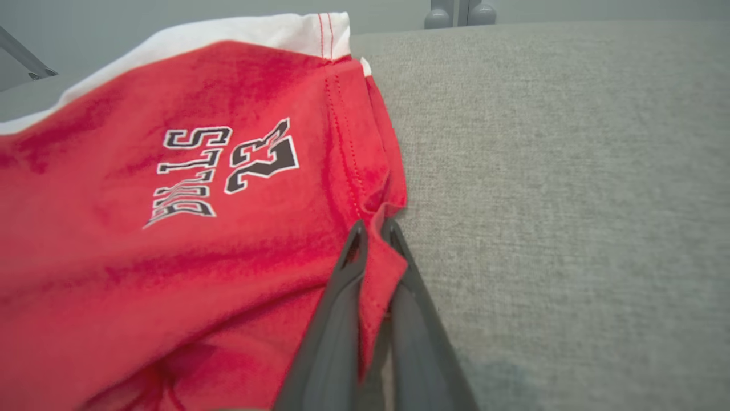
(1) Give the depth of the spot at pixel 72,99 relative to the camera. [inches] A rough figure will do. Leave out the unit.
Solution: 5
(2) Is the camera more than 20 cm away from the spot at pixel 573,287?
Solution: No
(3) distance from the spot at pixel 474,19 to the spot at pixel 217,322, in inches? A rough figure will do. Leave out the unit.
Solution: 21
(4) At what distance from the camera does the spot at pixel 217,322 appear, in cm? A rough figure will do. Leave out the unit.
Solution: 8
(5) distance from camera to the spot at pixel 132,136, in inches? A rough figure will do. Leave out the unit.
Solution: 5
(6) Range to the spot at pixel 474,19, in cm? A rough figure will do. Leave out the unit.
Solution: 44
